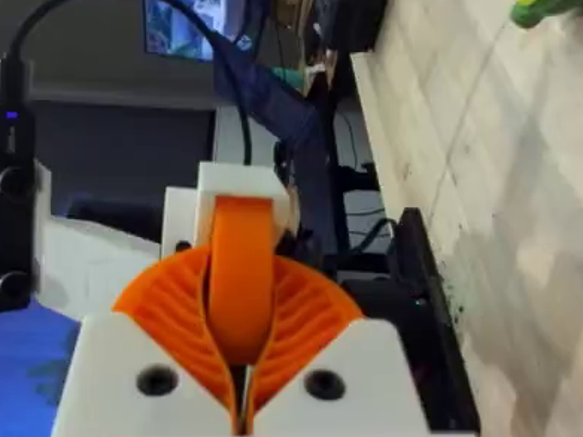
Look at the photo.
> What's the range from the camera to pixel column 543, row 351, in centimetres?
About 29.8 cm.
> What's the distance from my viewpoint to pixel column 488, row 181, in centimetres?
It's roughly 37.6 cm from the lens.
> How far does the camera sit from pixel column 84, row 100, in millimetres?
Roughly 2810 mm from the viewpoint.
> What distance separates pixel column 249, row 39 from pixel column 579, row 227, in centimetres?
roughly 148.8 cm
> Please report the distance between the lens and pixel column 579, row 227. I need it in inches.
It's about 11.1 in away.
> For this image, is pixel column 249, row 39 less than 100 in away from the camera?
yep
